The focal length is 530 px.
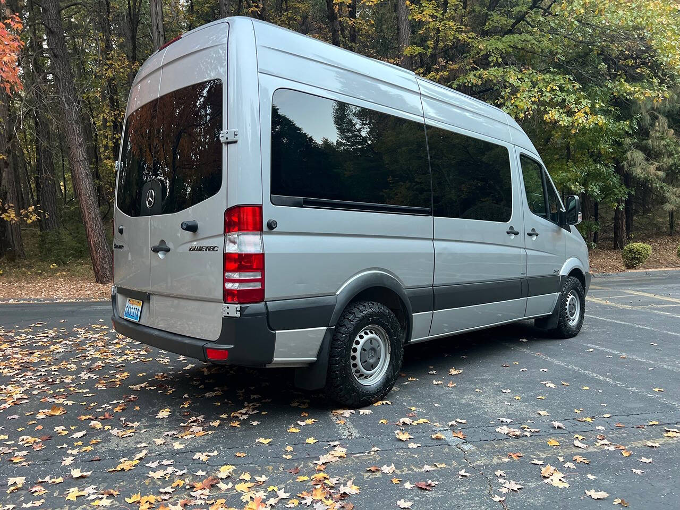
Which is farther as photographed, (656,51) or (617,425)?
(656,51)

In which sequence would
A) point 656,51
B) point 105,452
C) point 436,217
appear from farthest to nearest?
point 656,51, point 436,217, point 105,452

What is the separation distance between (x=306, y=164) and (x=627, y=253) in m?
15.3

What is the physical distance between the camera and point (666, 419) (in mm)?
4031

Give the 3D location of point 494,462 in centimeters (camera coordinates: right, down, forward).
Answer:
(98, 131, 332)

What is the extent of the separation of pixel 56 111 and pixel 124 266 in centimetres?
1228

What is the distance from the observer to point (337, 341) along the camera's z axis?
4016mm

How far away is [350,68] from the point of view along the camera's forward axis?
4332 mm

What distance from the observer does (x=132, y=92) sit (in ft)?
15.7

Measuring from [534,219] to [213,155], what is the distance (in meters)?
4.08

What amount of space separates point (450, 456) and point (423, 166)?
8.41ft

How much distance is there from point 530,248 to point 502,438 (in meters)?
3.02

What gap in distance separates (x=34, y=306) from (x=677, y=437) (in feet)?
35.0

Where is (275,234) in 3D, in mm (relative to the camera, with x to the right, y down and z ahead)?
(-440, -140, 3613)

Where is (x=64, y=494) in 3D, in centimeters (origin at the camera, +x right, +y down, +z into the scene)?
(-155, 135, 296)

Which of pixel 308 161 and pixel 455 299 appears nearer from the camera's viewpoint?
pixel 308 161

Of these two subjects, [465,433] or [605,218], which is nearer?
[465,433]

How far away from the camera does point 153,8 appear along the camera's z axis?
12500 millimetres

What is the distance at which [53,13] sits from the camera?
12680 millimetres

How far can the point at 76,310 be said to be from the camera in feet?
32.0

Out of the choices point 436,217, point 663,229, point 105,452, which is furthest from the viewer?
point 663,229

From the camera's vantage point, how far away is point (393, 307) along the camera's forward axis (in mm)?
4645

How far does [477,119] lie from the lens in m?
5.62
